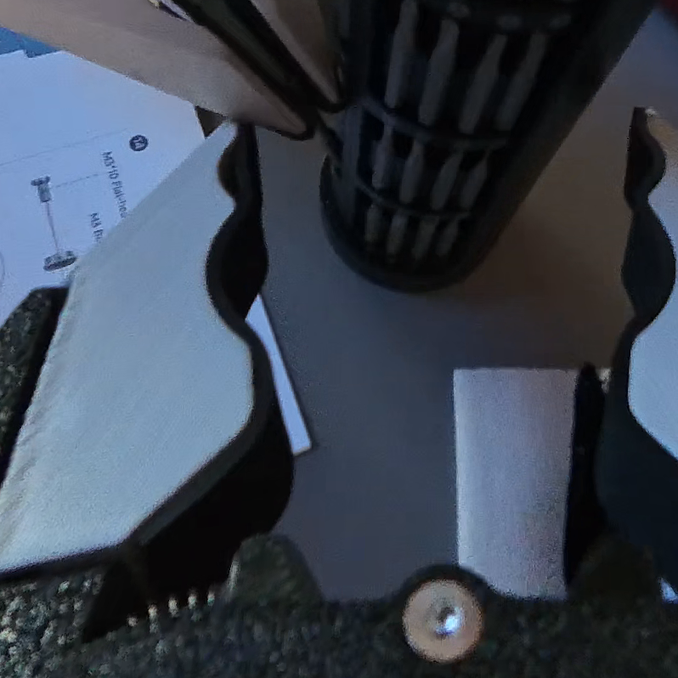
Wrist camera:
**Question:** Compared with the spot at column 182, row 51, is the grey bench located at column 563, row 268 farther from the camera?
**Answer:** Yes

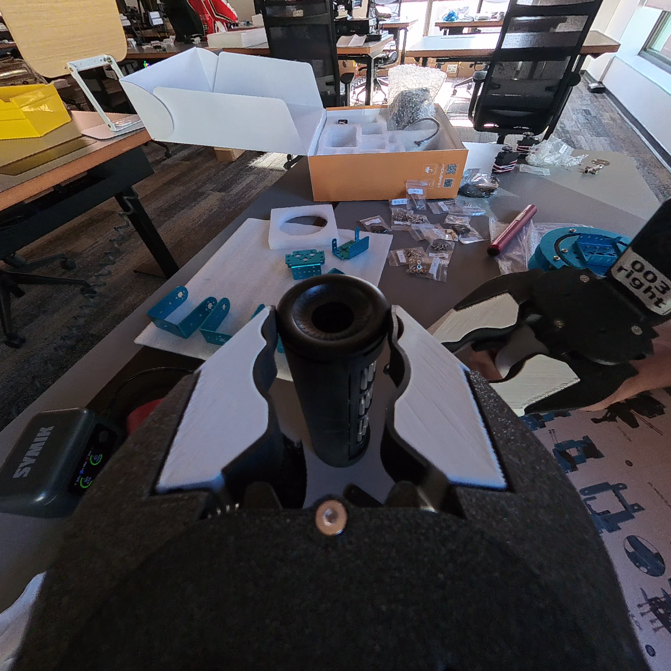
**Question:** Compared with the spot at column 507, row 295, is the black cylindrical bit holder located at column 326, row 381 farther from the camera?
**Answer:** No

